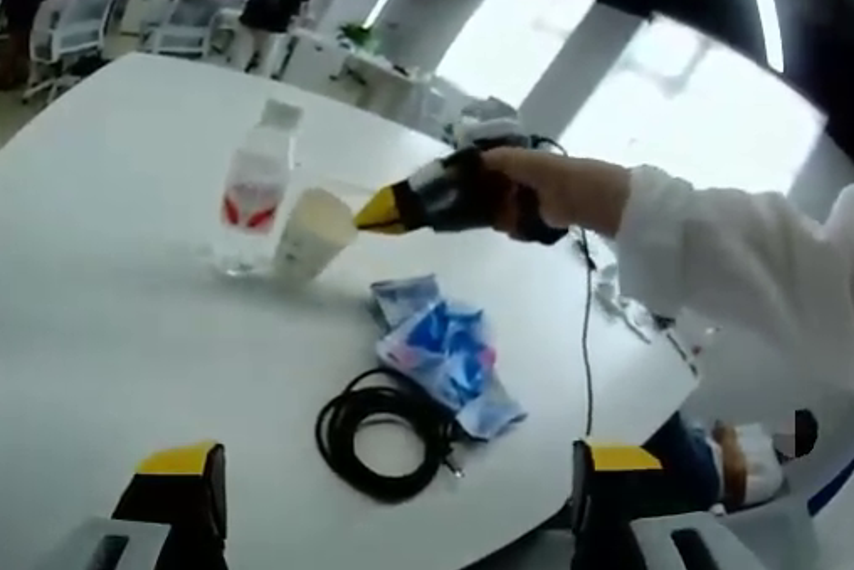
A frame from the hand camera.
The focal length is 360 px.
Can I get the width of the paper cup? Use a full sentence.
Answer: The real width of the paper cup is roughly 59 millimetres.
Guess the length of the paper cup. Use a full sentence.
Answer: The estimate for the length of the paper cup is 97 millimetres.
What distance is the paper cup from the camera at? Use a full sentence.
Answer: The paper cup is at a depth of 325 millimetres.
